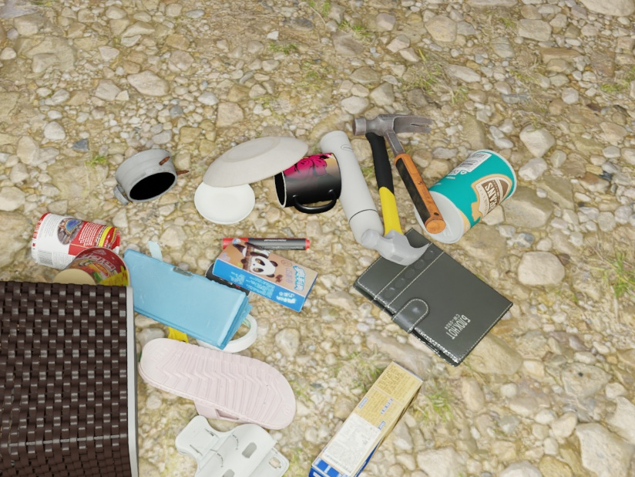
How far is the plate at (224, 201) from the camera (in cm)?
122.4
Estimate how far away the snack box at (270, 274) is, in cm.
112.3
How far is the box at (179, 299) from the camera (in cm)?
108.5
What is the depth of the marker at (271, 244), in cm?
118.6
